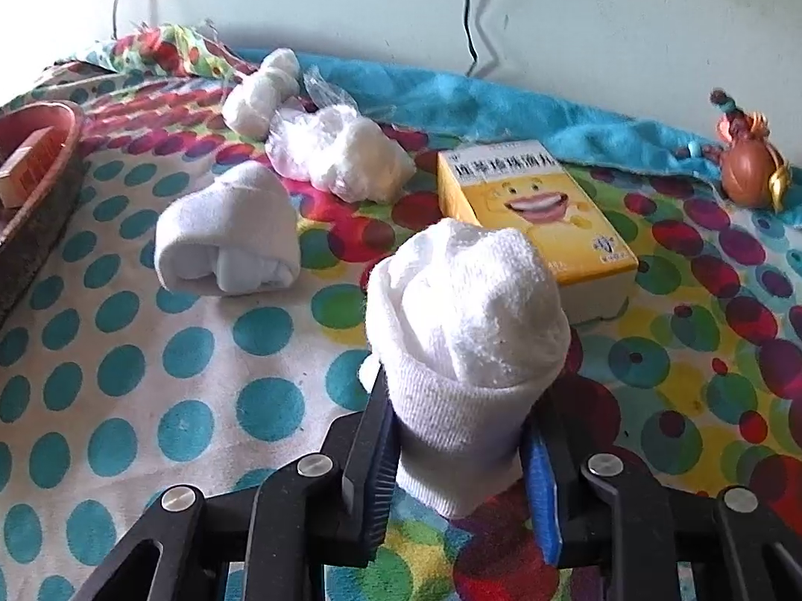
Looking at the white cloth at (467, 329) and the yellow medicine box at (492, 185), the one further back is the yellow medicine box.
